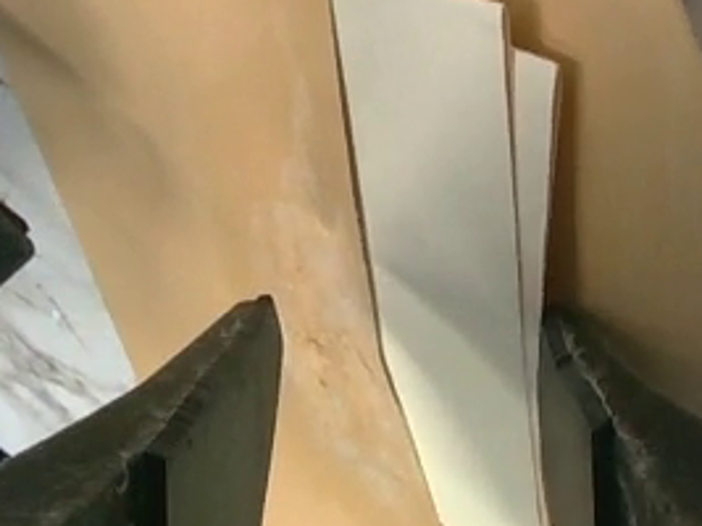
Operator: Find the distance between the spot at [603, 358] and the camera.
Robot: 0.116 m
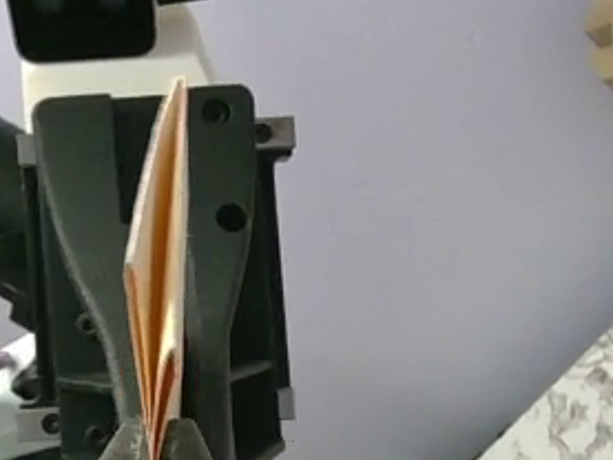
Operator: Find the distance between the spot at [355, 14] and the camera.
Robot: 0.768 m
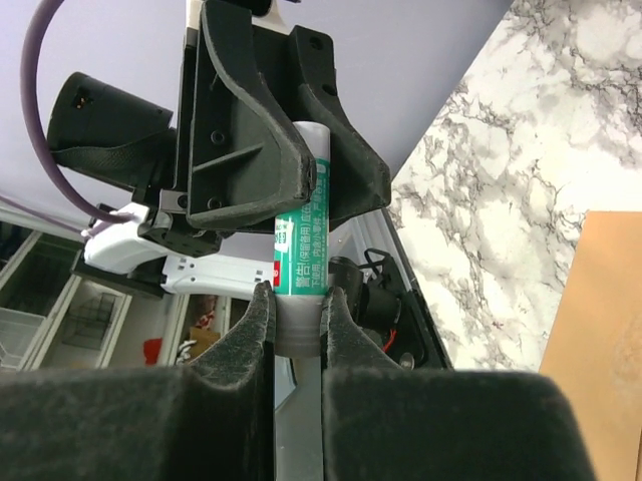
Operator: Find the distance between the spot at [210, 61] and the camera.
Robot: 0.172 m
